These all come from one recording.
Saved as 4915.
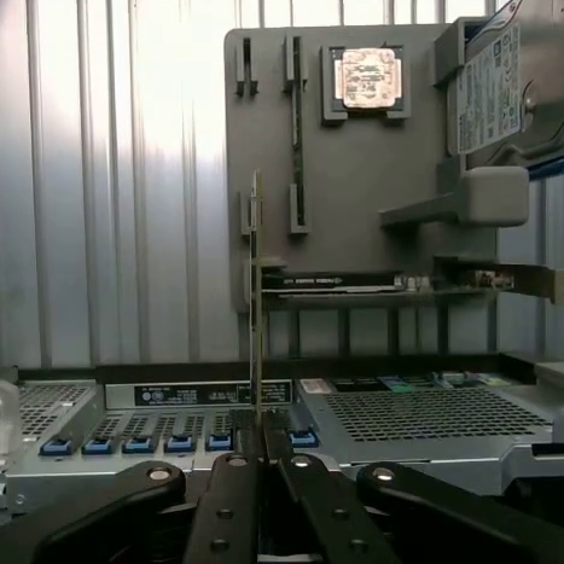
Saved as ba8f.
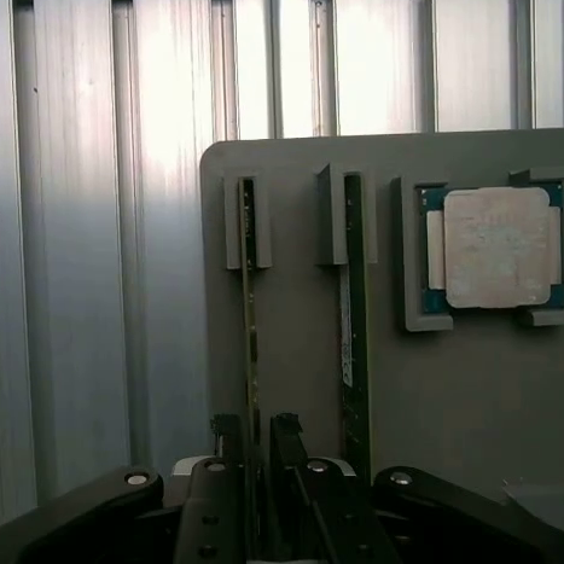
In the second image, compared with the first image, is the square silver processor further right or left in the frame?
right
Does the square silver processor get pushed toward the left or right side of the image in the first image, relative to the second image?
left
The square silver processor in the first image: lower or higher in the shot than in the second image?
higher
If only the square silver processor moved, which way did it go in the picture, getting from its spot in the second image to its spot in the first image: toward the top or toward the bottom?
toward the top
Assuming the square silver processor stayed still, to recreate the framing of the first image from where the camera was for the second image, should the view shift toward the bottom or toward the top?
toward the bottom
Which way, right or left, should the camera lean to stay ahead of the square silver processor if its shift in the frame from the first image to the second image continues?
right
